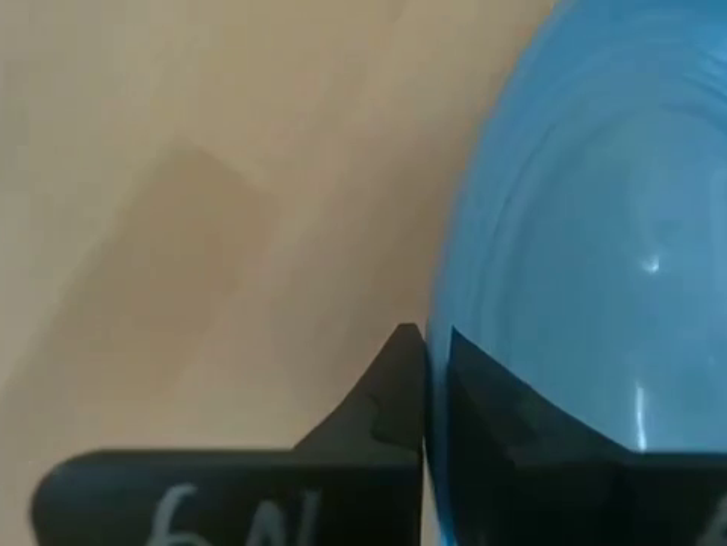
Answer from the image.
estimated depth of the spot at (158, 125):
18 centimetres
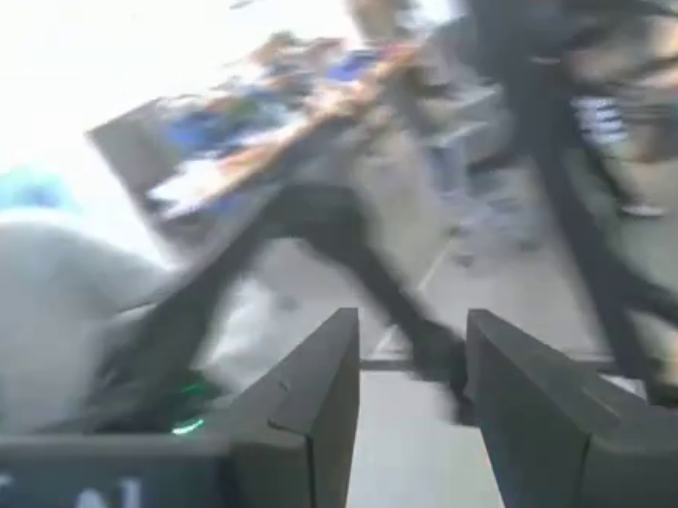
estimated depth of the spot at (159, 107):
411 centimetres
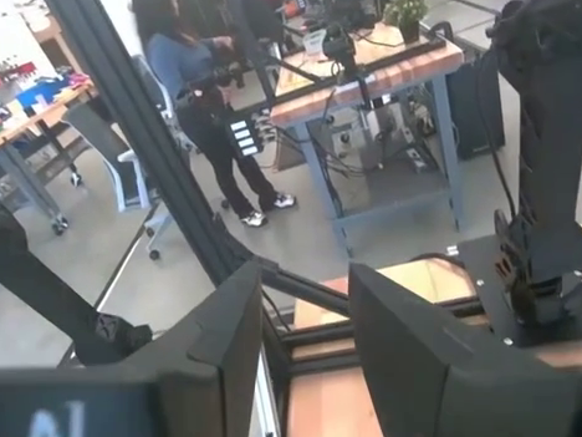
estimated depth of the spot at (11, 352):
238 centimetres
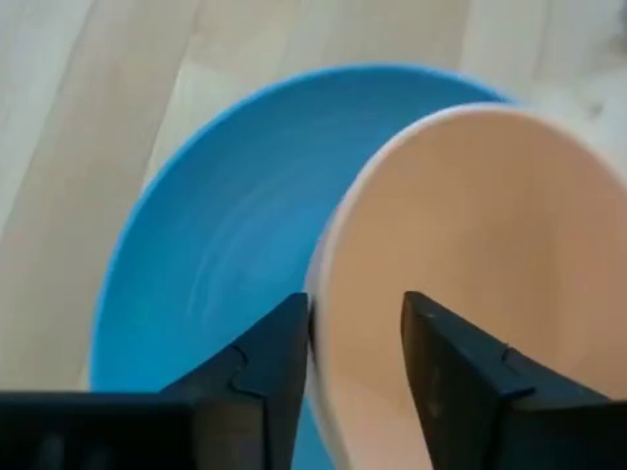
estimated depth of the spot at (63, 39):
20 centimetres
